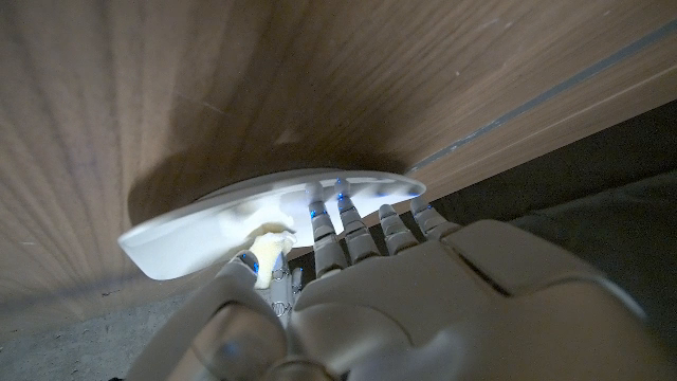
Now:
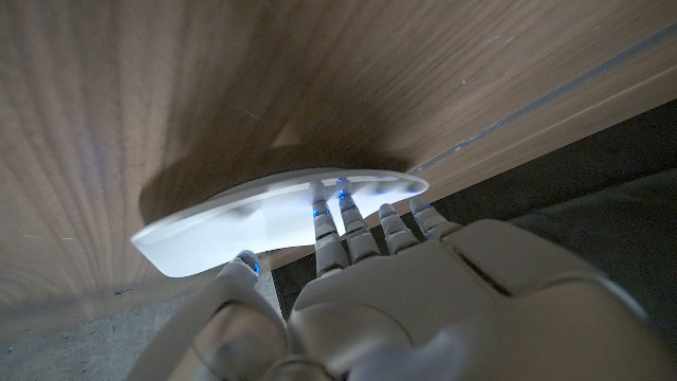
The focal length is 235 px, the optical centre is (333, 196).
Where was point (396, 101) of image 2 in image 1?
[382, 94]
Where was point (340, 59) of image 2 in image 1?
[310, 43]
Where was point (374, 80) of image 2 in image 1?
[355, 70]
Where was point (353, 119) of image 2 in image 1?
[335, 114]
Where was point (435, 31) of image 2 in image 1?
[421, 10]
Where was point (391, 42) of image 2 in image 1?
[370, 23]
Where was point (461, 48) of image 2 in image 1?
[453, 32]
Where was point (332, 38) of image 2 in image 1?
[297, 15]
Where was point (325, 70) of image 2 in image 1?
[293, 56]
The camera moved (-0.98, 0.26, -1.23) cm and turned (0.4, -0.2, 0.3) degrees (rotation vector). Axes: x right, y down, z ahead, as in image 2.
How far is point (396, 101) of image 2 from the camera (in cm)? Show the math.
Same point in image 1: (382, 94)
Lens distortion: small, but non-square pixels can throw off triangulation
Estimated depth ≈ 12.2 cm
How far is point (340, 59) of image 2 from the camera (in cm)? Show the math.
Same point in image 1: (310, 43)
Lens distortion: small, but non-square pixels can throw off triangulation
Estimated depth ≈ 8.7 cm
